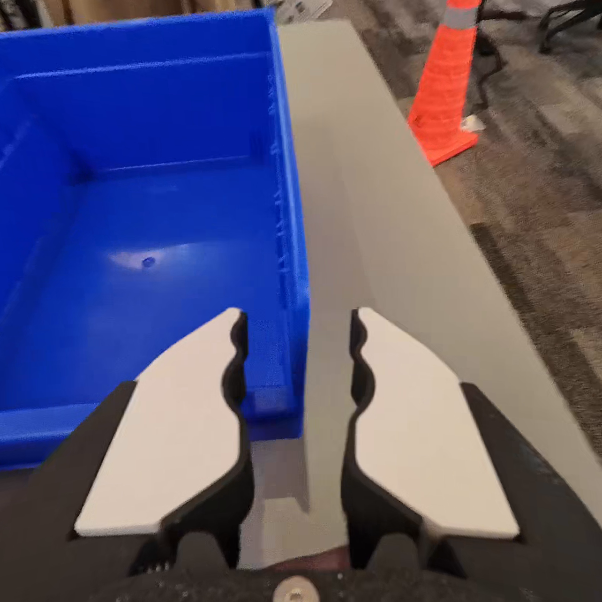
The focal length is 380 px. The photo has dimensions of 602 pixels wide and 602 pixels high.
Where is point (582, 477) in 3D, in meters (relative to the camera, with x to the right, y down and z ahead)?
(0.131, 0.084, 0.169)

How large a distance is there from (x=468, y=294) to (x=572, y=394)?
0.958 metres

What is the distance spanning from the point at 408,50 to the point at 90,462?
9.551 ft

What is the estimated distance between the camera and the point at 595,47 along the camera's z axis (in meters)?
2.331

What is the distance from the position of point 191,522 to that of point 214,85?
33.8 cm

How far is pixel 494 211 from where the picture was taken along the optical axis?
4.756ft

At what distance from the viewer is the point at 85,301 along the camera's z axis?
25.8cm

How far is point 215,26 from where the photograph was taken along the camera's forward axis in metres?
0.300

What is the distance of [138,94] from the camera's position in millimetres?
323

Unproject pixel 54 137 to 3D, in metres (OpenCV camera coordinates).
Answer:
(-0.210, -0.135, 0.339)

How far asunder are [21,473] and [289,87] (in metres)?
0.448

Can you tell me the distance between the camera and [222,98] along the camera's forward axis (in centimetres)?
33.0

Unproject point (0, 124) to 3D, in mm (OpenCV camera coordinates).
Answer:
(-215, -122, 285)

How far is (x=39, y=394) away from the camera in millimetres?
212

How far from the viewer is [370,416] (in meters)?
0.081

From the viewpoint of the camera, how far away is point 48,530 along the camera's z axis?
0.187 feet

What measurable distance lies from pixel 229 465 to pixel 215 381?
25 millimetres
